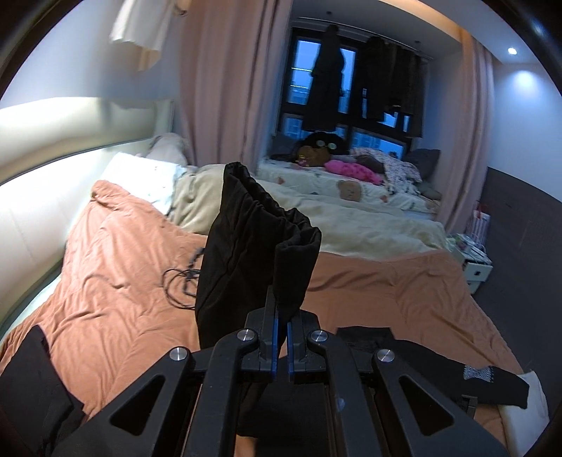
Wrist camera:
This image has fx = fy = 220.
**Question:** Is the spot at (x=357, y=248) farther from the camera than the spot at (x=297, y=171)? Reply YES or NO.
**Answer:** NO

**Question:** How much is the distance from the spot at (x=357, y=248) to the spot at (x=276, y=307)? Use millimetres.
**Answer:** ~846mm

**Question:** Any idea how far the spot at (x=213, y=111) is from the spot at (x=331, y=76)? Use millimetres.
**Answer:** Around 961mm, point to point.

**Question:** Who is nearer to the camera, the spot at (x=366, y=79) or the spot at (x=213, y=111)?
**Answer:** the spot at (x=213, y=111)

